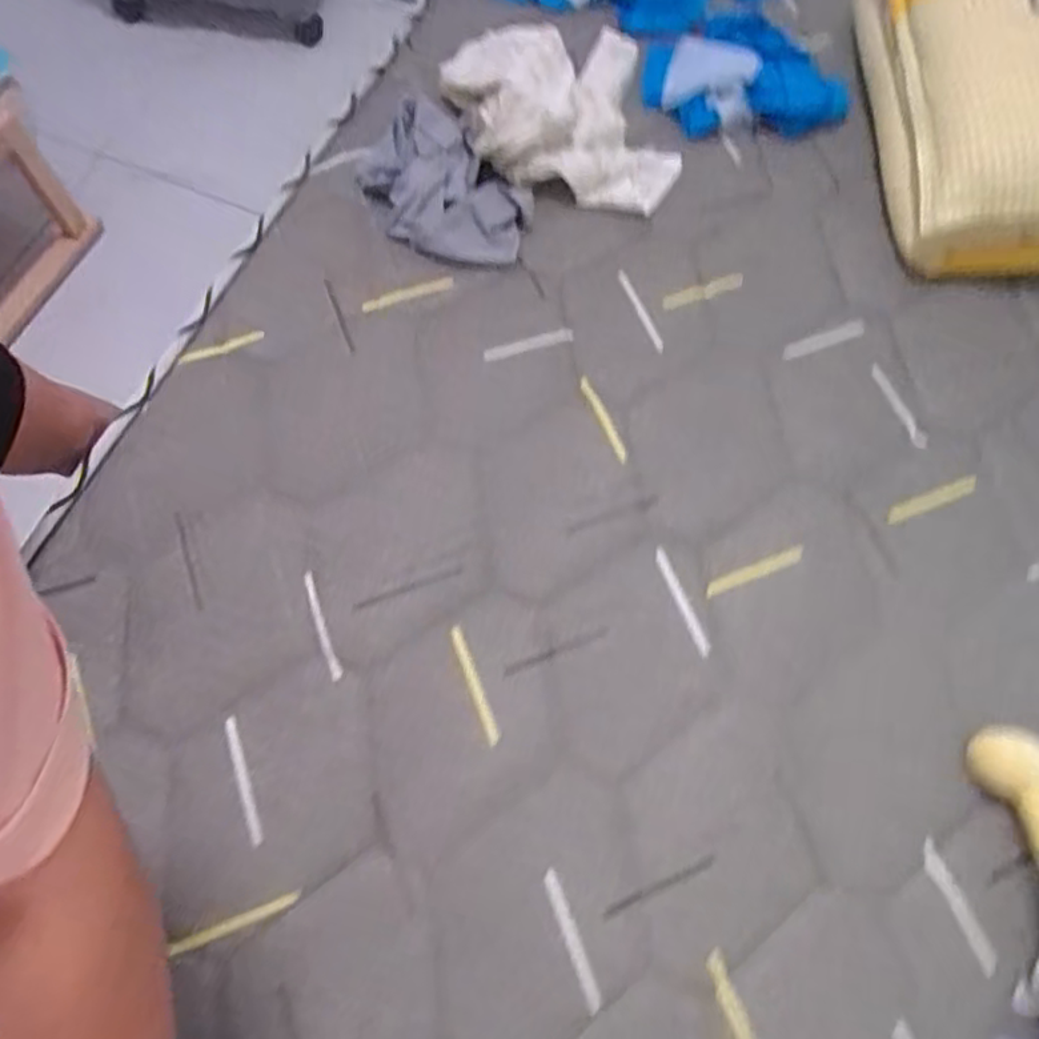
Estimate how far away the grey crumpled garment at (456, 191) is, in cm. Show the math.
Edge pixels: (385, 131), (516, 263)
Actual size: about 22.2 cm
Size in the image = sqrt((516 - 385)^2 + (263 - 131)^2) = 186 px
Focal length: about 780 px
Depth = focal length * actual size / size in the image = 780 * 22.2 / 186 = 93.1 cm
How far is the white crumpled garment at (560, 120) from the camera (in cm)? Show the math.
Edge pixels: (440, 65), (680, 174)
Actual size: about 32.8 cm
Size in the image = sqrt((680 - 440)^2 + (174 - 65)^2) = 264 px
Depth = focal length * actual size / size in the image = 780 * 32.8 / 264 = 96.9 cm
